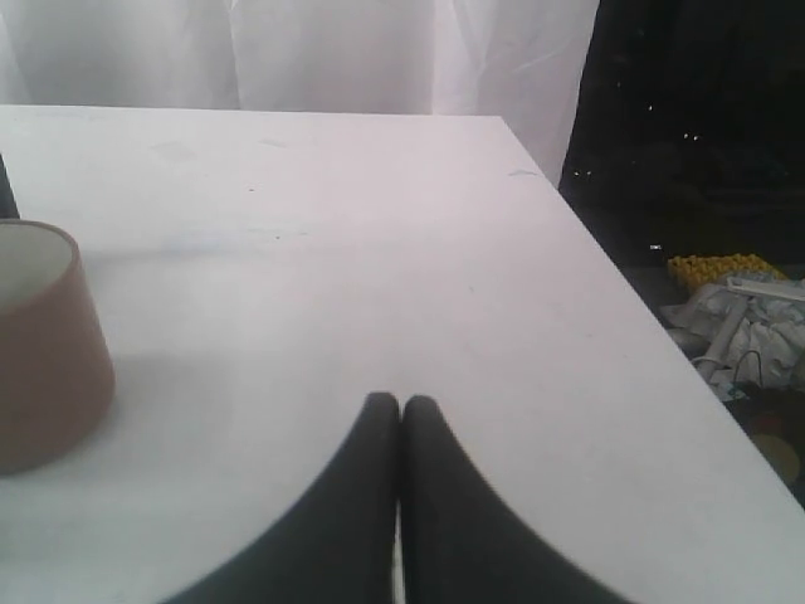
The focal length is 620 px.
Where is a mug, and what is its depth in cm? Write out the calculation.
Location: (43, 346)
Edges: (57, 229), (57, 457)
Apparent size = 457 − 229 = 228 px
Actual size ≈ 10.8 cm
Depth = focal length × actual size ÷ apparent size = 620 × 10.8 ÷ 228 = 29.4 cm
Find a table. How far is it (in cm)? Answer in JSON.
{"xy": [377, 251], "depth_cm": 47.7}
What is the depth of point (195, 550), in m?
0.265
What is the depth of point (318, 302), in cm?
41.7
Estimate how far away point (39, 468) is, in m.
0.294
